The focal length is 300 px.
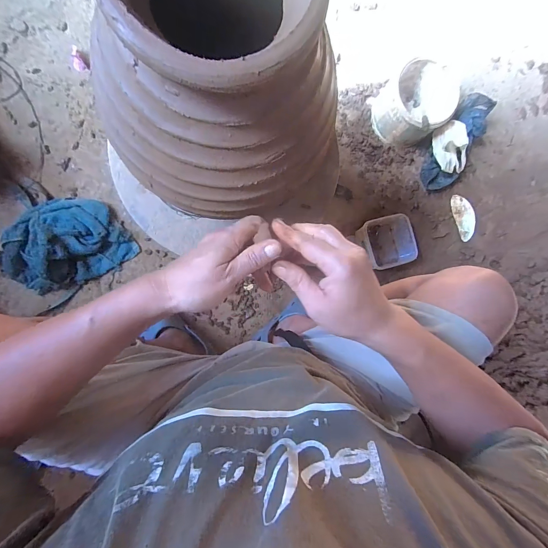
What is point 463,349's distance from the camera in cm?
41.6

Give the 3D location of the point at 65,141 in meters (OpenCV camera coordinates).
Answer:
(-0.508, -0.320, 0.770)

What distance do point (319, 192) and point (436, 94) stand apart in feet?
1.88

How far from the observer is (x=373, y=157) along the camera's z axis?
852 mm

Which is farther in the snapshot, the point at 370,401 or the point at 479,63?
the point at 479,63

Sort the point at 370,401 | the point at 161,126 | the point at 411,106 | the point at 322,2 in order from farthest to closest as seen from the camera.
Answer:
the point at 411,106, the point at 370,401, the point at 161,126, the point at 322,2

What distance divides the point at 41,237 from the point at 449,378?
32.62 inches

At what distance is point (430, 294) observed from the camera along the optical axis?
46.8cm

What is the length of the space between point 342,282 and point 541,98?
1.16 metres

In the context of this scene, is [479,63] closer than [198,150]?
No

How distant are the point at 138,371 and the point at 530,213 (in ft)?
3.75

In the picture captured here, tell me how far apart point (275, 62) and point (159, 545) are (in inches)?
13.09

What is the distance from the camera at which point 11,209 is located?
744 mm

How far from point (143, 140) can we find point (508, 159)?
1065 millimetres

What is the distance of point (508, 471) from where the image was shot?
0.24m

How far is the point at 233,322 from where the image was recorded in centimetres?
79.9

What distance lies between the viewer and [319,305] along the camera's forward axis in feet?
0.97

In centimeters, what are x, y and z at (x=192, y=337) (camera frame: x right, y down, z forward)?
(-19.4, 15.4, 71.2)

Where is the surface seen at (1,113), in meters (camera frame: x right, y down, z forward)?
(-0.637, -0.372, 0.746)

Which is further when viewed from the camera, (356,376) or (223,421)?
(356,376)

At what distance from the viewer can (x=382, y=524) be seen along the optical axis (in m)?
0.18

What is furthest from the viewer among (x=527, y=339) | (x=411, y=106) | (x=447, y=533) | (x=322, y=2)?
(x=411, y=106)

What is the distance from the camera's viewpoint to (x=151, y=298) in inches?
11.09
